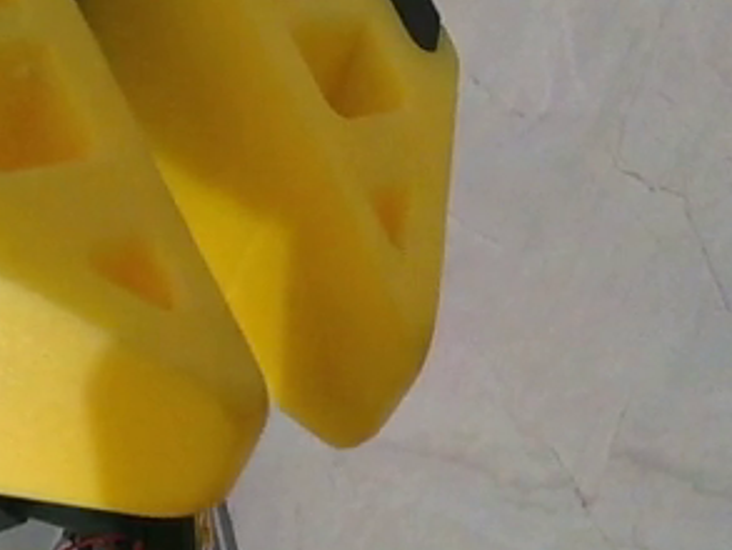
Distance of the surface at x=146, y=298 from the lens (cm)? 6.8 centimeters
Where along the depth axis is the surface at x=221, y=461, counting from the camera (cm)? 7.0 centimeters
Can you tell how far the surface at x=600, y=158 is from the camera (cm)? 37.2 centimeters
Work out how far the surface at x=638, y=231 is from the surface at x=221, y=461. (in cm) 29.5 centimeters
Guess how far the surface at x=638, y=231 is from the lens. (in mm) 346 millimeters
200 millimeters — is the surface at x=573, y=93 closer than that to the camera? no
